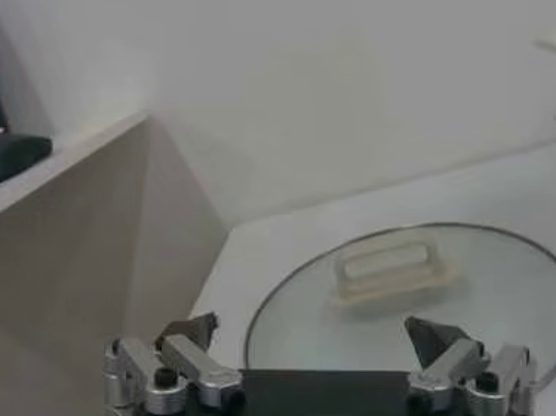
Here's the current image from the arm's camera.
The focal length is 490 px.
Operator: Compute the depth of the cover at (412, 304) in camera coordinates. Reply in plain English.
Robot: The distance from the camera to the cover at (412, 304) is 41.6 centimetres.
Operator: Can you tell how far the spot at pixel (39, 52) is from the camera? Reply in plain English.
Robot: Measured from the camera, the spot at pixel (39, 52) is 67.6 centimetres away.
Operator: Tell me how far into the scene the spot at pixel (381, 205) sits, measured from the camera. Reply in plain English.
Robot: In camera coordinates, the spot at pixel (381, 205) has a depth of 62.2 centimetres.
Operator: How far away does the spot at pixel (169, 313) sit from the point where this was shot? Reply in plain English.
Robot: Measured from the camera, the spot at pixel (169, 313) is 81.7 centimetres away.
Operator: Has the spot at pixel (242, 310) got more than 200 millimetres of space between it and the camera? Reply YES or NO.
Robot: YES.
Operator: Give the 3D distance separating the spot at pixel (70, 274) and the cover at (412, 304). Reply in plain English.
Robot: distance from the spot at pixel (70, 274) to the cover at (412, 304) is roughly 60.6 centimetres
